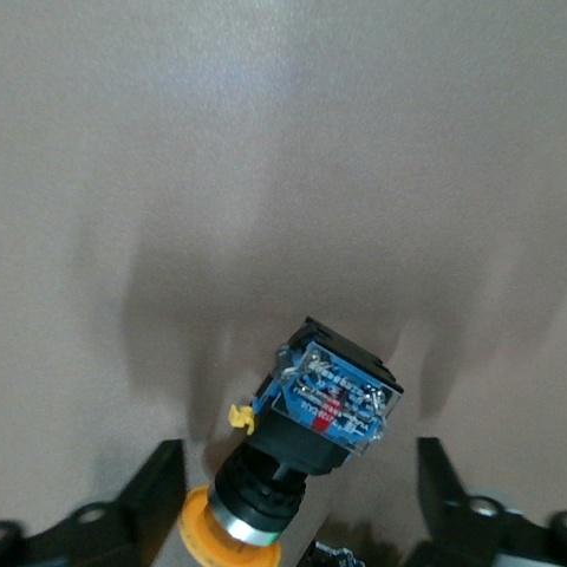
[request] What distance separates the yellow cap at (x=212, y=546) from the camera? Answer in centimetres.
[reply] About 13.7 cm
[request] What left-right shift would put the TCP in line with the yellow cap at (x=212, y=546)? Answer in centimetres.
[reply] Left: 2.5 cm
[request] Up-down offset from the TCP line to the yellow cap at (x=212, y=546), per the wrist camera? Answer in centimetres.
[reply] Down: 1.6 cm
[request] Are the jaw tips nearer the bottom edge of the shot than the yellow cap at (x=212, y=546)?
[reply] No
